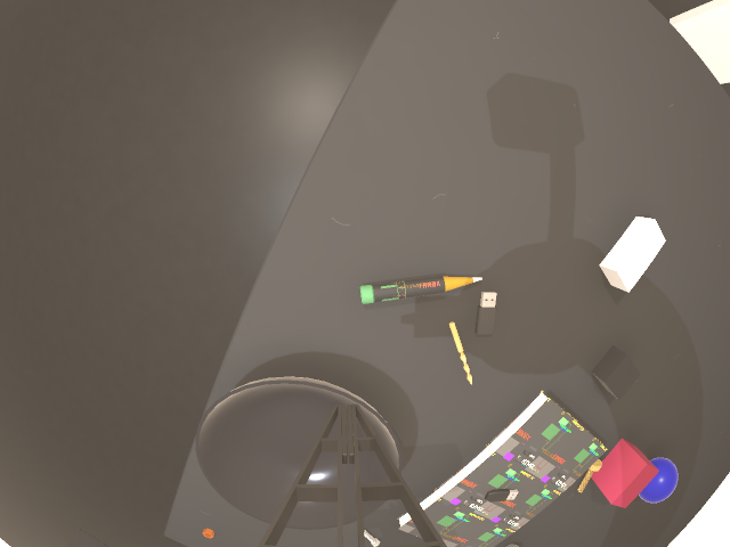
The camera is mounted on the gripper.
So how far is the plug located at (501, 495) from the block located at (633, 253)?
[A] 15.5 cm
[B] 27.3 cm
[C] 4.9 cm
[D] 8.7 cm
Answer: B
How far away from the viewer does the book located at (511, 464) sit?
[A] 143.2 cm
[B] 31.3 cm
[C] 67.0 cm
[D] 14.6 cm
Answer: B
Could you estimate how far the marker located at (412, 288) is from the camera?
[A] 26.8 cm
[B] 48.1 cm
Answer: A
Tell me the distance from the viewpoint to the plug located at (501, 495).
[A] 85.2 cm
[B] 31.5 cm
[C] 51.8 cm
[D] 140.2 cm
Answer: B
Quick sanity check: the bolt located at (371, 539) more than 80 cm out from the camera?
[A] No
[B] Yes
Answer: A
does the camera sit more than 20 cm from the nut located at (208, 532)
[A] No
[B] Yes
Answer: B
